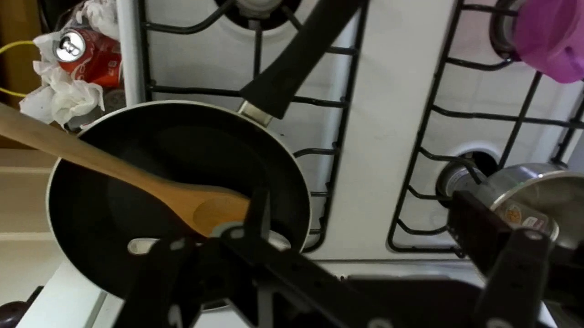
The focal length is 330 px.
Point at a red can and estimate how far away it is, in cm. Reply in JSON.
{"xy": [88, 53], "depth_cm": 52.4}
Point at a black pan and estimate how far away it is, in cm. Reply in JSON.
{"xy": [195, 142], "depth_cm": 35.6}
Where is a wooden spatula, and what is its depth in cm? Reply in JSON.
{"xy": [207, 205], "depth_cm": 36.7}
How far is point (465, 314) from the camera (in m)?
0.082
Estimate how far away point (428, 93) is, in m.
0.412
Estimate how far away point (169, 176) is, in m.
0.370
